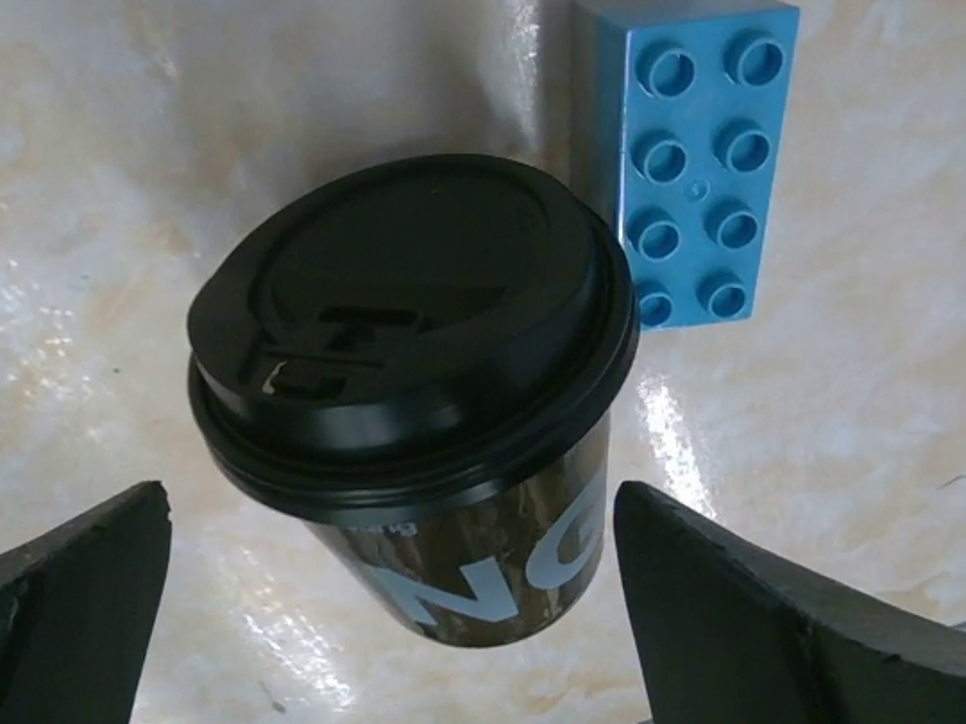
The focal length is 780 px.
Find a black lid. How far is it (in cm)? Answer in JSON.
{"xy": [414, 320], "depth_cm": 13.7}
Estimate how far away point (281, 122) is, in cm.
17.7
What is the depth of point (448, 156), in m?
0.169
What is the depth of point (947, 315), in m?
0.222
